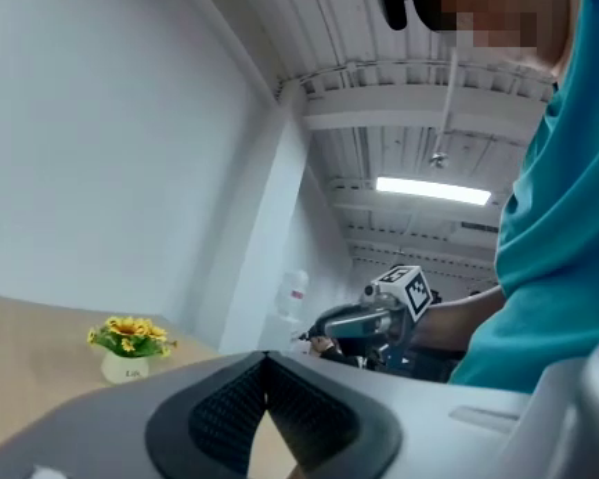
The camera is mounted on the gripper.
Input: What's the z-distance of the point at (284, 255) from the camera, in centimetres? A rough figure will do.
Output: about 239 centimeters
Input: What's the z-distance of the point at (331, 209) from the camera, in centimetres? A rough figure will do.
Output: about 377 centimeters
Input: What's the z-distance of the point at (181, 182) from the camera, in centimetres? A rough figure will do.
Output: about 103 centimeters
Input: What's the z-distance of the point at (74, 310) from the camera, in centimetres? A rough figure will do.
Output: about 52 centimeters
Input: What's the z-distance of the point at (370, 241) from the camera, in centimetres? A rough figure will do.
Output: about 496 centimeters
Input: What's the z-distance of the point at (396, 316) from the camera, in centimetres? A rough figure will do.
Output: about 30 centimeters
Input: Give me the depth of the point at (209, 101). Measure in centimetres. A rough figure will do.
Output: about 110 centimeters
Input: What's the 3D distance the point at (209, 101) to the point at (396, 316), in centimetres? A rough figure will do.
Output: about 144 centimeters
